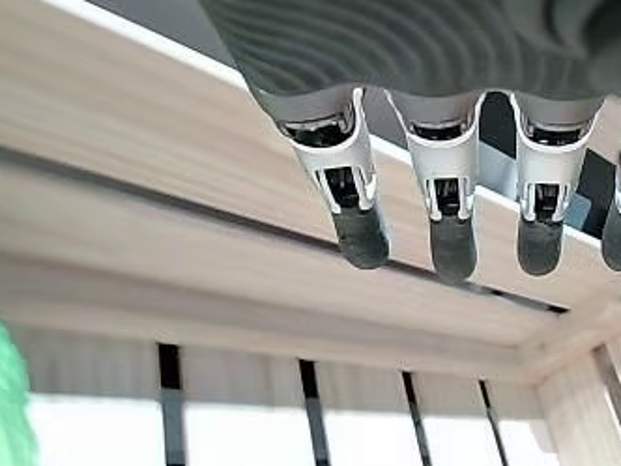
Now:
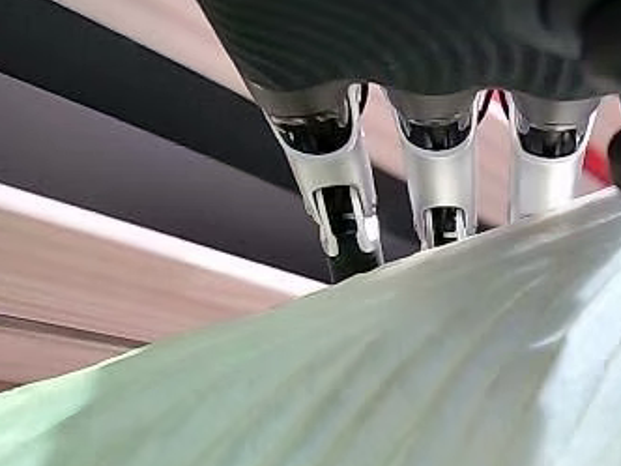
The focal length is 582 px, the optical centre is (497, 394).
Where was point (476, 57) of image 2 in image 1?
on the gripper
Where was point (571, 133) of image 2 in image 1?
on the gripper
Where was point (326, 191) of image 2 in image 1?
on the gripper
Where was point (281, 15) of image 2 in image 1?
on the gripper
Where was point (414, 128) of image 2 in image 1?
on the gripper
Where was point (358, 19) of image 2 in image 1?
on the gripper
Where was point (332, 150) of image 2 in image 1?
on the gripper
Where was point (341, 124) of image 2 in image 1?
on the gripper
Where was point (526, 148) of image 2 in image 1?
on the gripper
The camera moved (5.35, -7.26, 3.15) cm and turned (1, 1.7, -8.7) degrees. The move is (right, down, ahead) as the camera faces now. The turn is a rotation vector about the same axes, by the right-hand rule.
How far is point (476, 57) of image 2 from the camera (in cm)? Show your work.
In image 1: it moves with the camera, so can't triangulate
Depth ≈ 7.0 cm
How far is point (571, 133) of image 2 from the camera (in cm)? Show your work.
In image 1: it moves with the camera, so can't triangulate
Depth ≈ 13.1 cm
